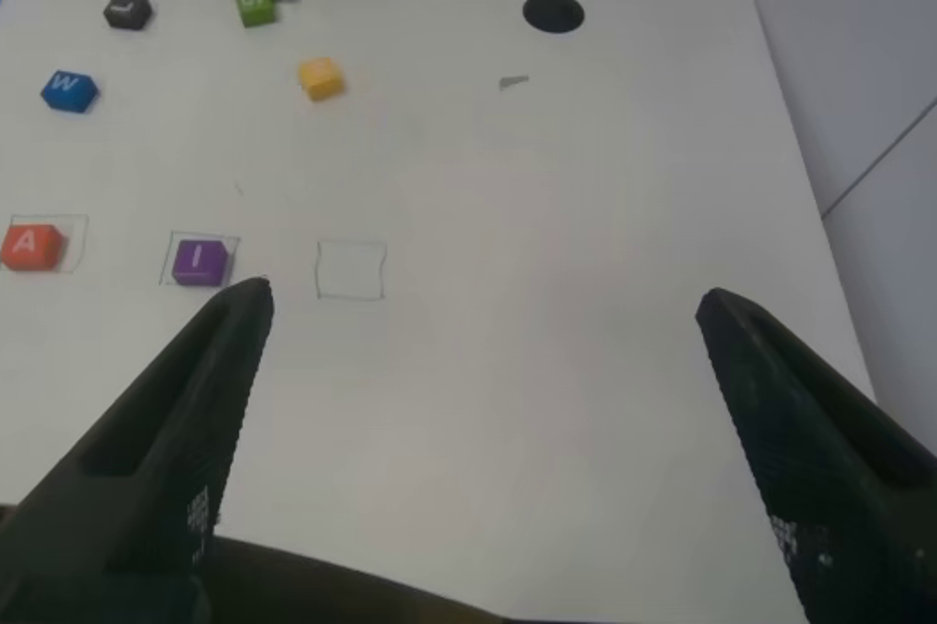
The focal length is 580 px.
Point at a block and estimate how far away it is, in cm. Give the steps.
Pixel: (34, 241)
Edge pixels: (32, 225), (32, 270)
Size in the image = 270 − 225 = 45 px
Actual size ≈ 3.3 cm
Depth = focal length × actual size ÷ size in the image = 580 × 3.3 ÷ 45 = 42.5 cm
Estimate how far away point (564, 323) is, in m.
0.405
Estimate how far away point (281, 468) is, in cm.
35.7
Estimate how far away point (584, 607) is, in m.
0.326
